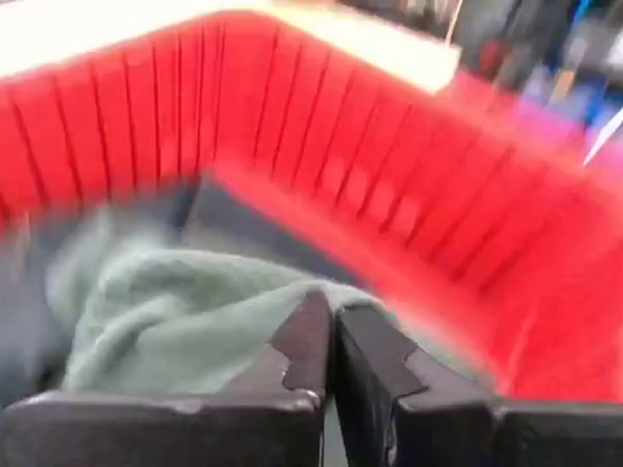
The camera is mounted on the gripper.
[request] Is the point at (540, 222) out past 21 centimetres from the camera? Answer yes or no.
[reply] yes
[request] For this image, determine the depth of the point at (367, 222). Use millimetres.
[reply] approximately 507 millimetres
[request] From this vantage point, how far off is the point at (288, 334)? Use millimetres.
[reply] approximately 78 millimetres
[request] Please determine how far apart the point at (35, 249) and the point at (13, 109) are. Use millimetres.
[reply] approximately 109 millimetres
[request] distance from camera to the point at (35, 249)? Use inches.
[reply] approximately 10.0 inches
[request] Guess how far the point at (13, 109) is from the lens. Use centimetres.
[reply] approximately 28.2 centimetres
